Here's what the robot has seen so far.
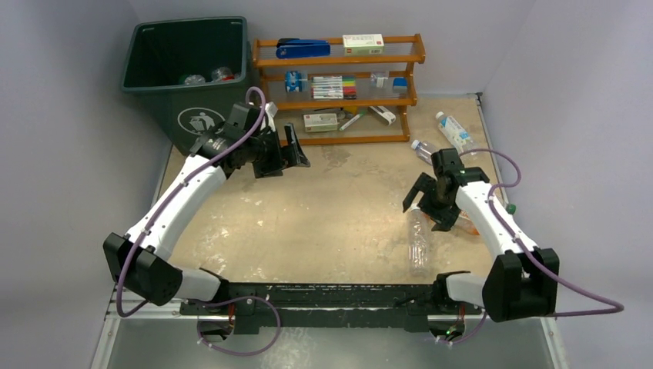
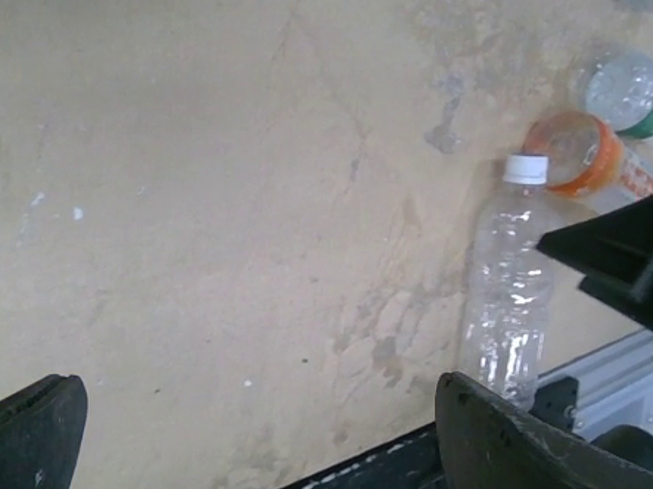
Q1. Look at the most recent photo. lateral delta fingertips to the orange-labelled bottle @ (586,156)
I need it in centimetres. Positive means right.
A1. +23.3

